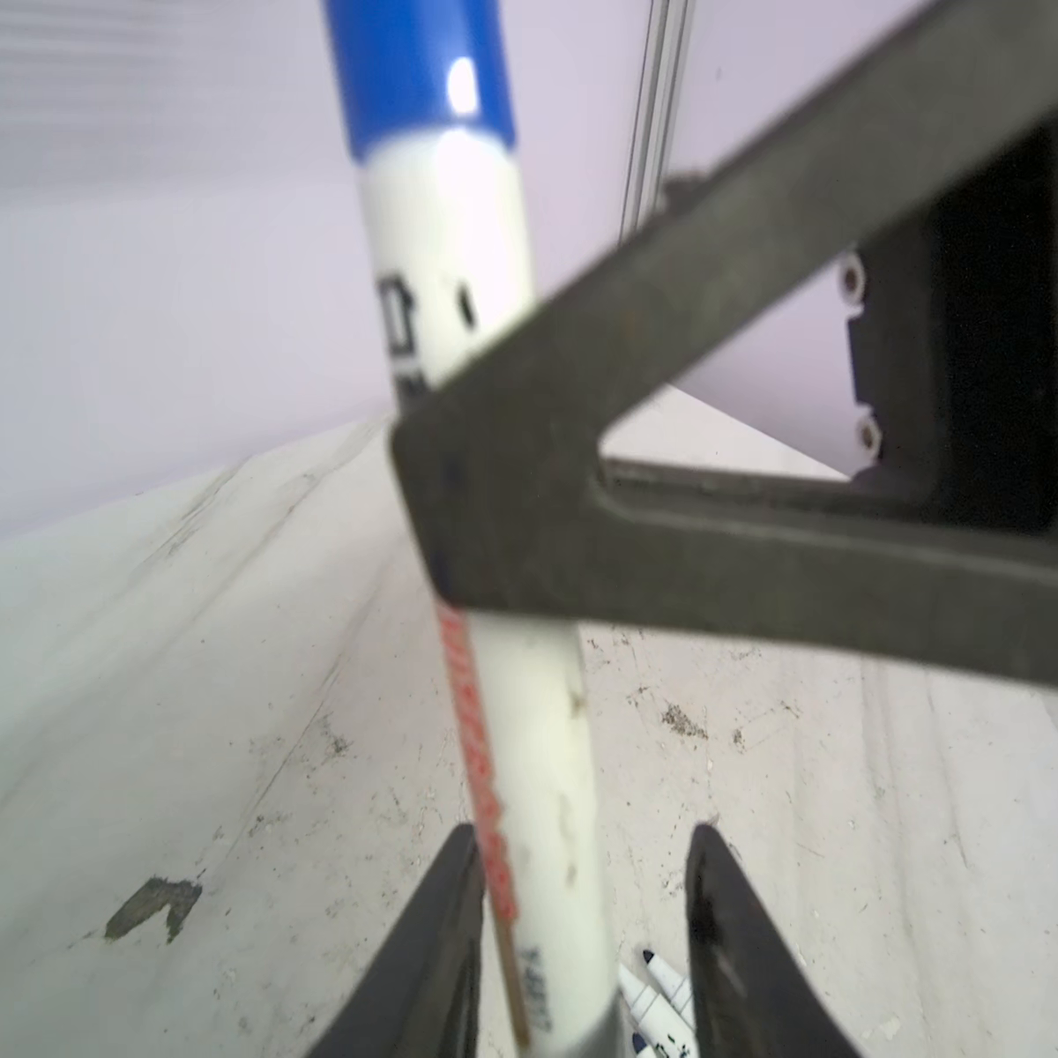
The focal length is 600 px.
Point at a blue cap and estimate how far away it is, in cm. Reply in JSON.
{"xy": [421, 63], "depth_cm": 4.4}
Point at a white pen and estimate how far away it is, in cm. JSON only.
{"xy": [674, 986], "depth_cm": 24.0}
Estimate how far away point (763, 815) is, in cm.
31.0
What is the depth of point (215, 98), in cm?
36.7
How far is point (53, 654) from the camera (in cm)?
32.4
